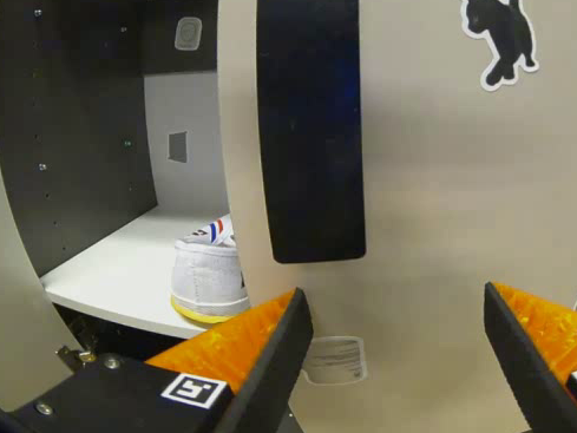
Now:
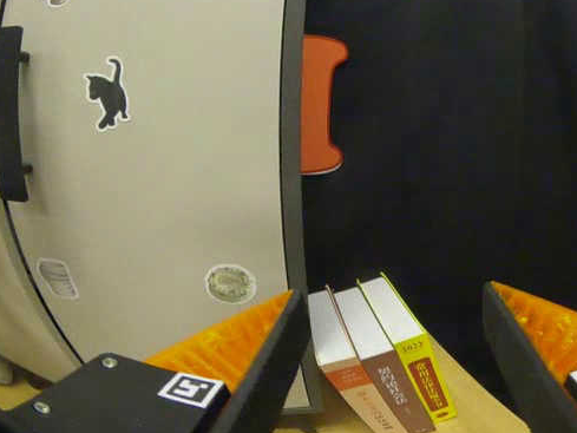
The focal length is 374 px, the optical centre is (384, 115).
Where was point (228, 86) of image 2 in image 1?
out of view
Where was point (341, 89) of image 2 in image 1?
hidden
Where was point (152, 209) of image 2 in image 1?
[552, 210]
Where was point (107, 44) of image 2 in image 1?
out of view
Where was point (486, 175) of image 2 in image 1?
out of view
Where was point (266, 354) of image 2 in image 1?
on the gripper
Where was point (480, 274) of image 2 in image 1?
out of view
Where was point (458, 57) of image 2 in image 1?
out of view
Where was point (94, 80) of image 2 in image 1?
out of view
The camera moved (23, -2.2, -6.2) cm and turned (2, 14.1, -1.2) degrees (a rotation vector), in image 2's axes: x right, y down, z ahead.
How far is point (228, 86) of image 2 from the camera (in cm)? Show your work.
Same point in image 1: out of view, so can't triangulate
Depth by eye ≈ 27.5 cm
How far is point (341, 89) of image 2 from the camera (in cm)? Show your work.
Same point in image 1: hidden, so can't triangulate
Depth by eye ≈ 77.4 cm
